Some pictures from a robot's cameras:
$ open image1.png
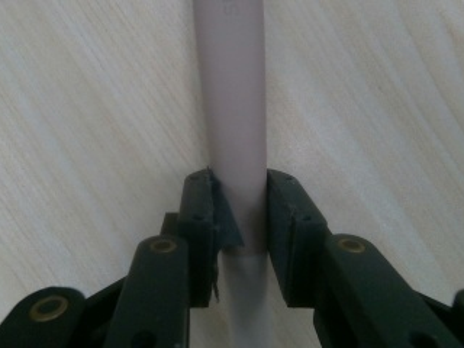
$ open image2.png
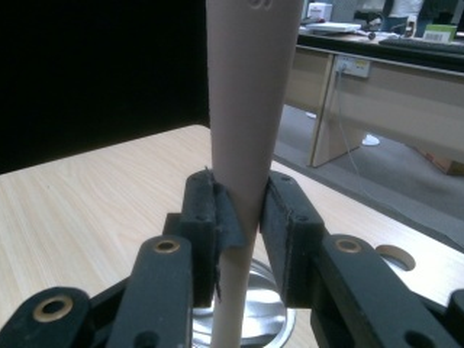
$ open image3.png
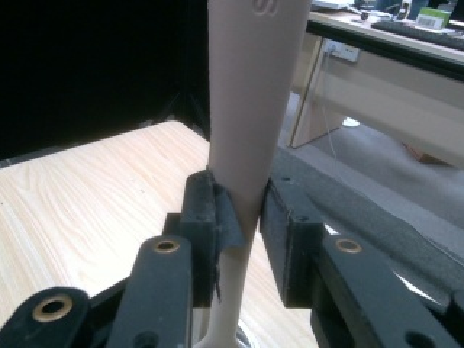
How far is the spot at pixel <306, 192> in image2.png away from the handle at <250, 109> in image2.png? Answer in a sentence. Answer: The spot at pixel <306, 192> in image2.png and the handle at <250, 109> in image2.png are 0.521 meters apart.
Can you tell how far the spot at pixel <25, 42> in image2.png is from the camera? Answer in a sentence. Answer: Looking through the camera, the spot at pixel <25, 42> in image2.png is about 0.547 meters away.
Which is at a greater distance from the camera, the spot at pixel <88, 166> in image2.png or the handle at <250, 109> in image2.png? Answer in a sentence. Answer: Comparing the handle at <250, 109> in image2.png and the spot at pixel <88, 166> in image2.png, the more distant object is the spot at pixel <88, 166> in image2.png.
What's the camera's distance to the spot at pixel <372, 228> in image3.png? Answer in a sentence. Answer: Measured from the camera, the spot at pixel <372, 228> in image3.png is 1.669 meters away.
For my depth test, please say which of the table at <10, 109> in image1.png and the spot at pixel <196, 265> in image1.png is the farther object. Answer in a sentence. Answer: As for the table at <10, 109> in image1.png and the spot at pixel <196, 265> in image1.png, the farther away is the table at <10, 109> in image1.png.
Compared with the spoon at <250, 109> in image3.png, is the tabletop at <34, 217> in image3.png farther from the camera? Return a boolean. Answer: true
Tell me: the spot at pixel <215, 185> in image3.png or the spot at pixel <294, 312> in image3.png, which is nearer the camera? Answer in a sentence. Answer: The nearer to the camera, of the spot at pixel <215, 185> in image3.png and the spot at pixel <294, 312> in image3.png, is the spot at pixel <215, 185> in image3.png.
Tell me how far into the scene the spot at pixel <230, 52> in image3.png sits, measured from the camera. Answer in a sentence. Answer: The distance from the camera to the spot at pixel <230, 52> in image3.png is 0.069 meters.
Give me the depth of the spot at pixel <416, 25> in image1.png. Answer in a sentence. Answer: The photo places the spot at pixel <416, 25> in image1.png at a depth of 0.121 meters.
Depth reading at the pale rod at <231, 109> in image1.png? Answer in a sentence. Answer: Looking through the camera, the pale rod at <231, 109> in image1.png is about 0.081 meters away.
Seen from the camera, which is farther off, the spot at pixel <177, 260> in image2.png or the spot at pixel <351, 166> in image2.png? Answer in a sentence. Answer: In terms of distance to the camera, between the spot at pixel <177, 260> in image2.png and the spot at pixel <351, 166> in image2.png the larger belongs to the spot at pixel <351, 166> in image2.png.
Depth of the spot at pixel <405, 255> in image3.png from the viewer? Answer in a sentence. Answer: The spot at pixel <405, 255> in image3.png sits 1.548 meters from the camera.
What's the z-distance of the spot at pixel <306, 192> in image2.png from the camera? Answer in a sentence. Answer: By my estimate, the spot at pixel <306, 192> in image2.png is 0.578 meters from the camera.
